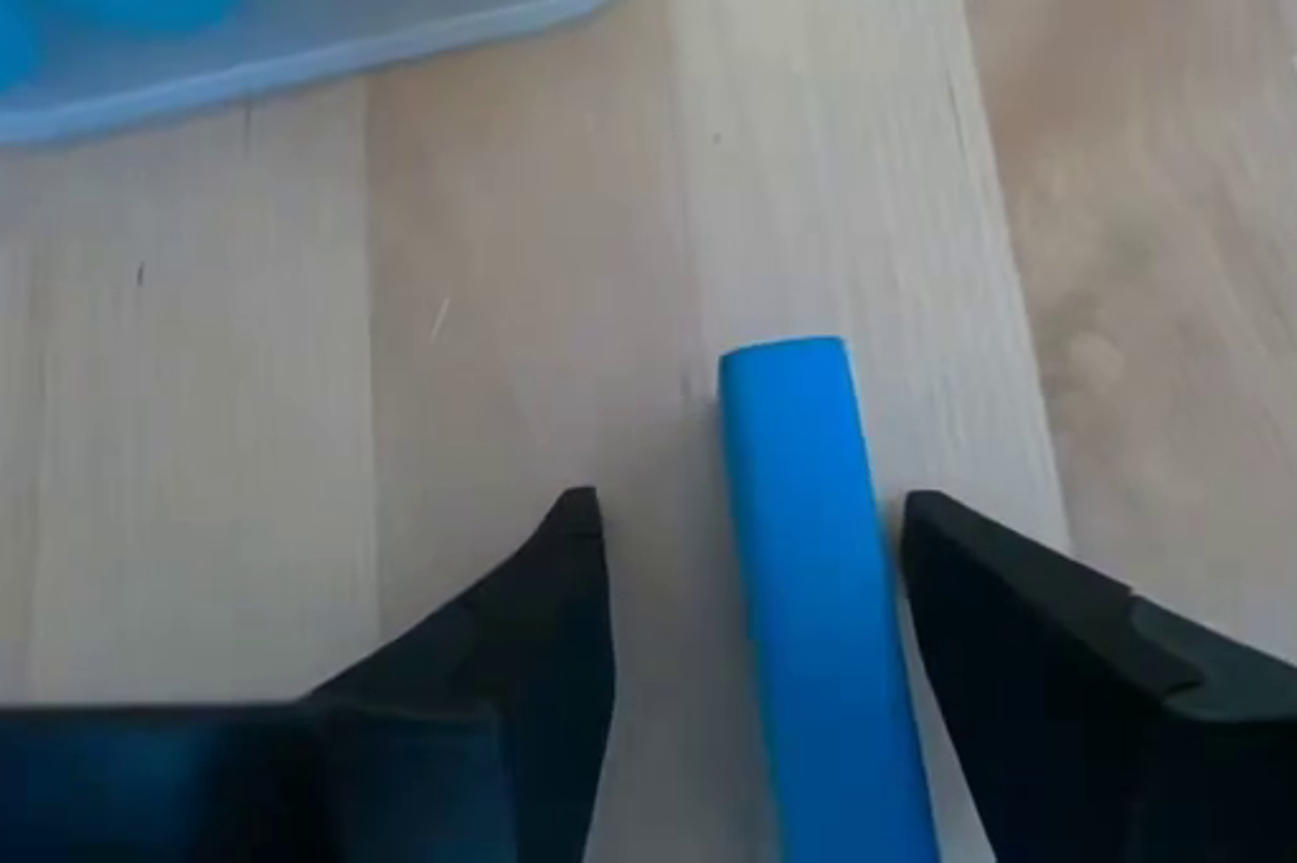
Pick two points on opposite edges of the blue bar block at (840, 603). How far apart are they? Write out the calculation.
True size ≈ 1.6 cm
Endpoints: (749, 618), (892, 595)
Size in pixels = √((892 − 749)² + (618 − 595)²) = 145 px
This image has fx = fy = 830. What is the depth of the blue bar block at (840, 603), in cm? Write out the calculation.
Distance from the camera = focal length × true size ÷ size in pixels = 830 × 1.6 ÷ 145 = 9.2 cm
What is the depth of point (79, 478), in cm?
11.2
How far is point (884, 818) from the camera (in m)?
0.09
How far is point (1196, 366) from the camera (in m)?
0.11
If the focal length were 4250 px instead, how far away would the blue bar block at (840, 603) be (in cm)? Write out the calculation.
Distance from the camera = focal length × true size ÷ size in pixels = 4250 × 1.6 ÷ 145 = 46.9 cm
